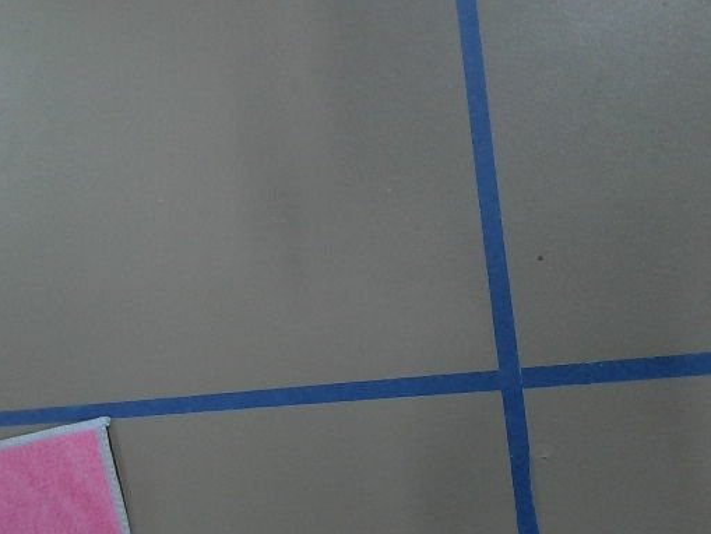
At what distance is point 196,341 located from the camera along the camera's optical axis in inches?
14.87

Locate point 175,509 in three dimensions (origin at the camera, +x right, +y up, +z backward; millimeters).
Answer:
(-107, -143, -373)

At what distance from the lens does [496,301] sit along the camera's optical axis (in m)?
0.326

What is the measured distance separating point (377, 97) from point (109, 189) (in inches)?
7.12

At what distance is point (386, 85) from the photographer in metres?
0.353

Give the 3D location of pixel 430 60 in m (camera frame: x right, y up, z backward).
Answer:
(0.040, 0.109, -0.347)

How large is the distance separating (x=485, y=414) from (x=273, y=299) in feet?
0.431

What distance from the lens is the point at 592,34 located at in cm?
32.2

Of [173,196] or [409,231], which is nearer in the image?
[409,231]

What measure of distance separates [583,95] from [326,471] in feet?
0.768

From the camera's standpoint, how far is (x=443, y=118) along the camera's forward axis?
0.342 meters

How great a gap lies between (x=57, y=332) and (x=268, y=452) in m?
0.165

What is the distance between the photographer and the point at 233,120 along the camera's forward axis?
38.1 cm

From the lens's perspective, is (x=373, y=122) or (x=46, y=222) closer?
(x=373, y=122)

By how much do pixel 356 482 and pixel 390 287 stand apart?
0.347ft

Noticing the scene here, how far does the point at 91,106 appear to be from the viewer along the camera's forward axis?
41.5 cm

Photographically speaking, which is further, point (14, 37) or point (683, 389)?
point (14, 37)

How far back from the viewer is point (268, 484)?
1.168 feet

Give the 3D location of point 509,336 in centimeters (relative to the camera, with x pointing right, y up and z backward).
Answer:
(7.6, -3.5, -32.3)

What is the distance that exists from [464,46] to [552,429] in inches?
7.85

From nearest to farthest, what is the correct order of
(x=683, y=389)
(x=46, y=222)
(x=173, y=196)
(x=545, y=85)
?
(x=683, y=389), (x=545, y=85), (x=173, y=196), (x=46, y=222)

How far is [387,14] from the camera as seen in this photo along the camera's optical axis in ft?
1.168

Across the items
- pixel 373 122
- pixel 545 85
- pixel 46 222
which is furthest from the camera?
pixel 46 222
